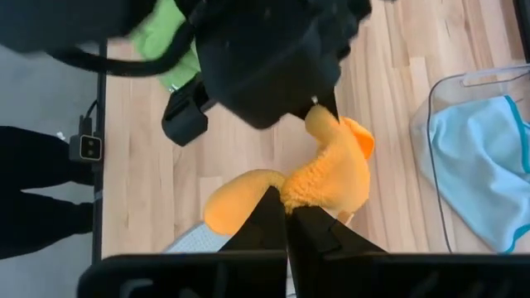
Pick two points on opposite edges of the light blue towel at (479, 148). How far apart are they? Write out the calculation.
Physical span ≈ 19.0 cm
Opposite edges: (479, 100), (479, 236)
Span in the image = 236 - 100 = 136 px
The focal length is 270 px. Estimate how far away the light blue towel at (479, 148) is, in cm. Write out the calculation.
Depth = focal length × physical span / span in the image = 270 × 19.0 / 136 = 37.7 cm
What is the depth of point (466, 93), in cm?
40.6
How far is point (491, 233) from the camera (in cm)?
36.2
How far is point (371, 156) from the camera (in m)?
0.423
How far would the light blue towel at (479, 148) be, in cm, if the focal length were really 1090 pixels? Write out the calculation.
Depth = focal length × physical span / span in the image = 1090 × 19.0 / 136 = 152.3 cm
